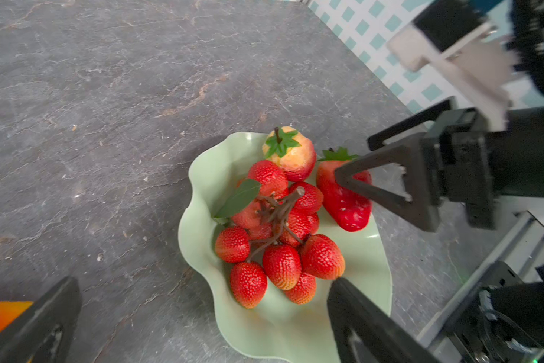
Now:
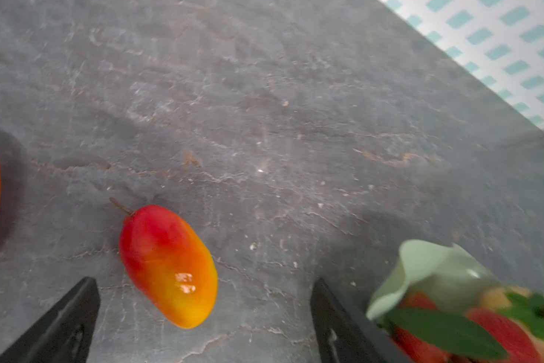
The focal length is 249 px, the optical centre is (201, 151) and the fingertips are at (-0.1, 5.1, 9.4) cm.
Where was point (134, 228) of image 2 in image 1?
out of view
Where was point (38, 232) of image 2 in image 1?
out of view
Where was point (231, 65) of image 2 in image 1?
[0, 134]
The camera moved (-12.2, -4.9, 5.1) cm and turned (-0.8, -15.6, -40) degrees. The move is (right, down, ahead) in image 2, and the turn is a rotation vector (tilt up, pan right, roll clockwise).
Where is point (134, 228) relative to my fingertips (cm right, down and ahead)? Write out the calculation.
Match in image 1: out of view, so can't triangulate
Depth ≈ 16.1 cm
Right of the camera ≈ -4.3 cm
Down from the camera ≈ 4.7 cm
From the fingertips = (right, down, depth) - fingertips = (-4.3, 4.7, 16.1) - (-0.1, 5.1, 9.4) = (-4.2, -0.4, 6.7) cm
Between the fingers? no
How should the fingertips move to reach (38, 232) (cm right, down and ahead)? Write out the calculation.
Match in image 1: out of view, so can't triangulate
Depth ≈ 17.1 cm
Right of the camera ≈ -11.2 cm
Down from the camera ≈ 5.2 cm
From the fingertips = (right, down, depth) - fingertips = (-11.2, 5.2, 17.1) - (-0.1, 5.1, 9.4) = (-11.1, 0.1, 7.7) cm
Between the fingers? no
